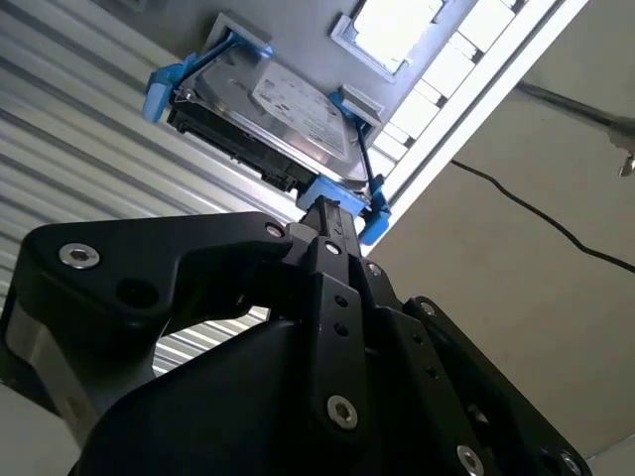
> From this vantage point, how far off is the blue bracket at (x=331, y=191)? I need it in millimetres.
That's 177 mm.
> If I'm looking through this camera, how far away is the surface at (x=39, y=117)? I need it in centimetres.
Around 31.6 cm.
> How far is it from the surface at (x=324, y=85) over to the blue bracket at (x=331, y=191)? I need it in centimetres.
About 15.2 cm apart.
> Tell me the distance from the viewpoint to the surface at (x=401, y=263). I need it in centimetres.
Approximately 140.5 cm.
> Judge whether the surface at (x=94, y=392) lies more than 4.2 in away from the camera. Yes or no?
no
